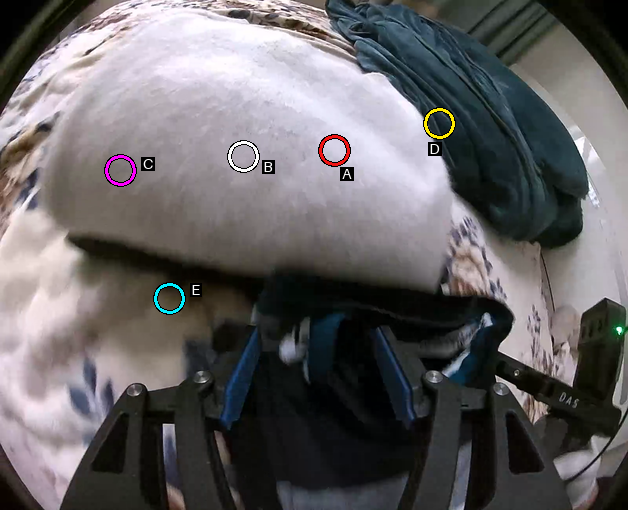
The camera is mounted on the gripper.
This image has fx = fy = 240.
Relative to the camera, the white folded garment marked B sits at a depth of 86 millimeters.
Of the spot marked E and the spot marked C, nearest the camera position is the spot marked C.
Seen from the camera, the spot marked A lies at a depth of 101 millimeters.
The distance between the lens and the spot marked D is 259 millimeters.
